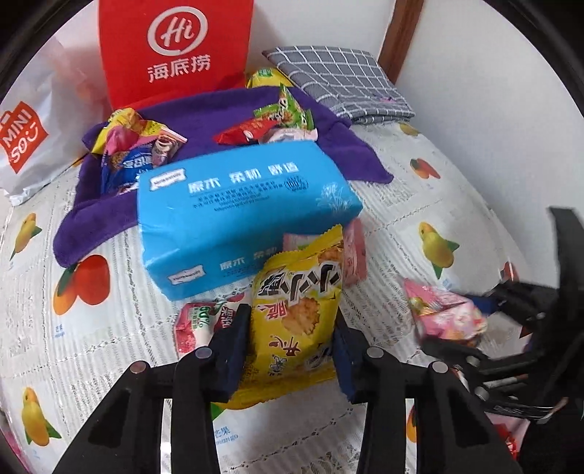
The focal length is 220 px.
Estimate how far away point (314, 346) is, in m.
0.10
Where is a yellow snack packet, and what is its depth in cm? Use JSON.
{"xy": [296, 288], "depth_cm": 10.1}
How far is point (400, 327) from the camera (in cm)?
16.7
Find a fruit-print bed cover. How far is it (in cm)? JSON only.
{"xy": [438, 242], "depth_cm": 22.8}
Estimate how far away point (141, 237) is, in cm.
11.4
